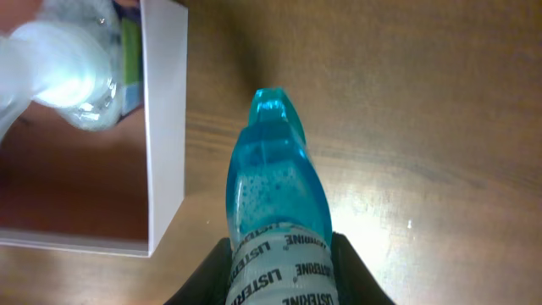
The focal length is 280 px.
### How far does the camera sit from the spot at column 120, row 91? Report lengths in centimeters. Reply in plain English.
I'd estimate 16.4 centimeters.

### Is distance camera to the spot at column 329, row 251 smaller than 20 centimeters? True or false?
true

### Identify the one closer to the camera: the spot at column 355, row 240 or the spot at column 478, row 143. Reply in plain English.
The nearer one is the spot at column 478, row 143.

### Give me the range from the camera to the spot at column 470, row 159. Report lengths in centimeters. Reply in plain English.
28.6 centimeters from the camera.

